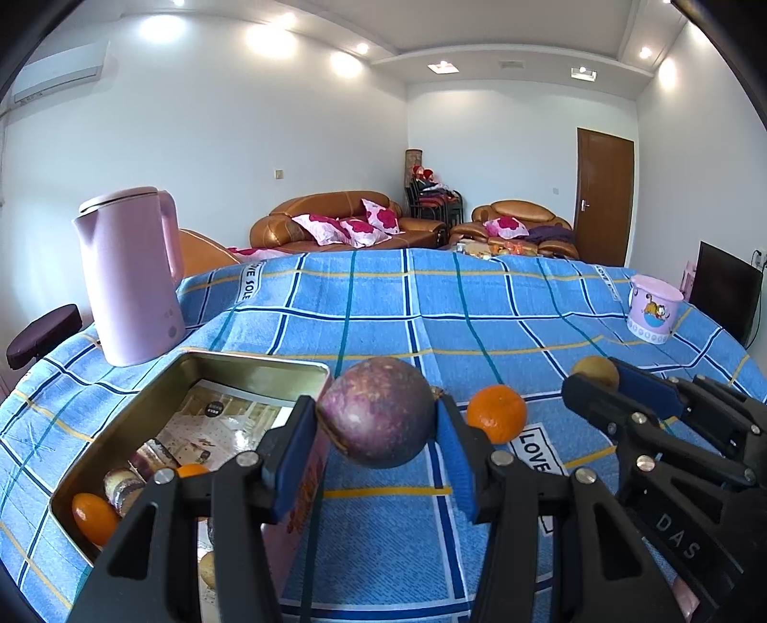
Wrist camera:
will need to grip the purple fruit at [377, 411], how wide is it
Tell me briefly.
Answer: The purple fruit at [377, 411] has a width of 4.4 centimeters.
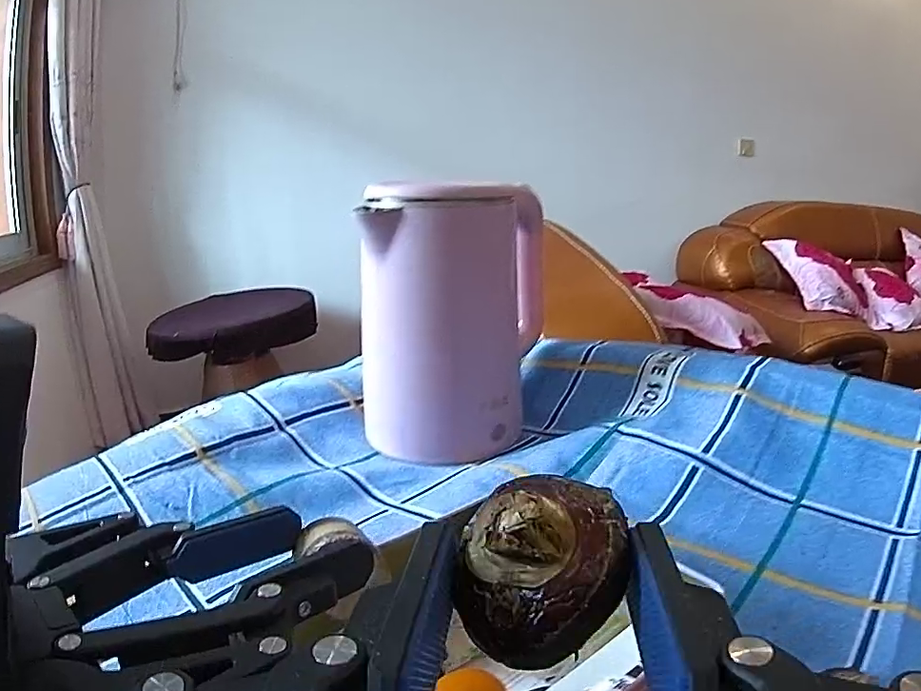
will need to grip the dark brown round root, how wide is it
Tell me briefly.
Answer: The dark brown round root has a width of 3.2 centimeters.
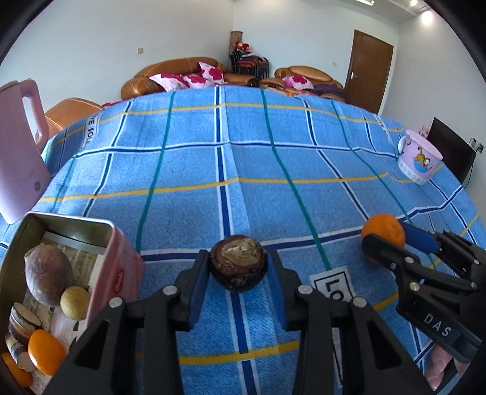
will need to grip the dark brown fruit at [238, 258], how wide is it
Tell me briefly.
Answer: The dark brown fruit at [238, 258] has a width of 3.4 centimeters.
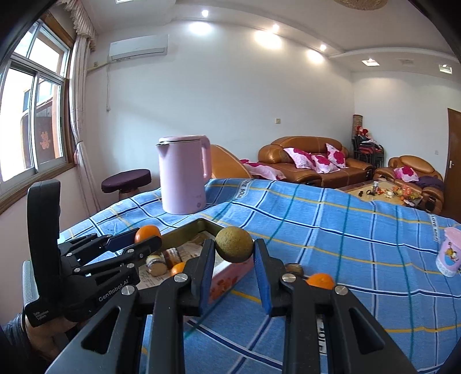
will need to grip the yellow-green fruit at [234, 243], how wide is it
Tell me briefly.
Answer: The yellow-green fruit at [234, 243] has a width of 2.5 centimeters.
